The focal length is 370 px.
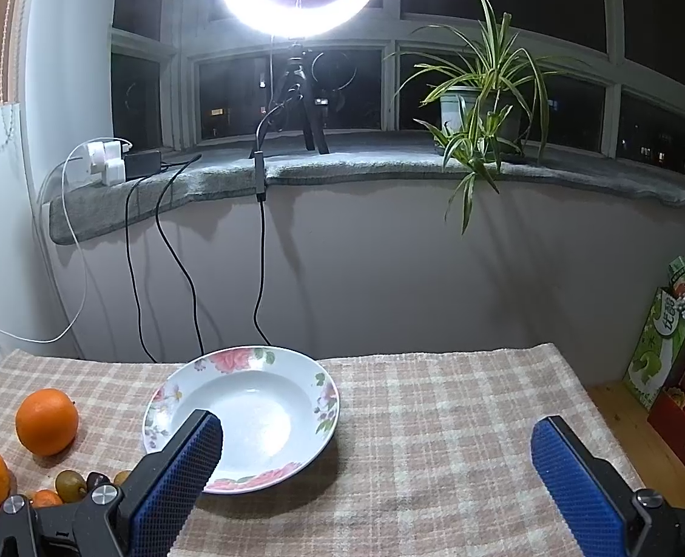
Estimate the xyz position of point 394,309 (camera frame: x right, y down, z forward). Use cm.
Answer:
(8.2, 4.8, 58.4)

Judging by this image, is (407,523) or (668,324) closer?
(407,523)

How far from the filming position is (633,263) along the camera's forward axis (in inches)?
21.20

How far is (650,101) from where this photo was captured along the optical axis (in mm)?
1033

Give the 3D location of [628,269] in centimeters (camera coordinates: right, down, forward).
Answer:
(52.5, -2.8, 54.4)

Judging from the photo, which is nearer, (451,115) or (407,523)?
(407,523)

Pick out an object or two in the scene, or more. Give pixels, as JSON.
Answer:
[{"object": "oranges", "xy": [47, 422]}]

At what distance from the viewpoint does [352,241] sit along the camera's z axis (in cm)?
53.8

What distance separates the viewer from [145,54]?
86.5cm

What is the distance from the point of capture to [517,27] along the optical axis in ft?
3.27

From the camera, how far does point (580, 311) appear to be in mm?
581

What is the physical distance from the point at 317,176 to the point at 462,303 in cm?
30.0

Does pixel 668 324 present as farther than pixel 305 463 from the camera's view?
Yes

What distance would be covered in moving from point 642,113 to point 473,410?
5.189 ft

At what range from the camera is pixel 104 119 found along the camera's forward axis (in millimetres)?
693

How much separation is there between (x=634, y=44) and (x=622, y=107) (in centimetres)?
30.6

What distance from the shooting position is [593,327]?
1.955 feet

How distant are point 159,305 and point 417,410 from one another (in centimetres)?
46.8
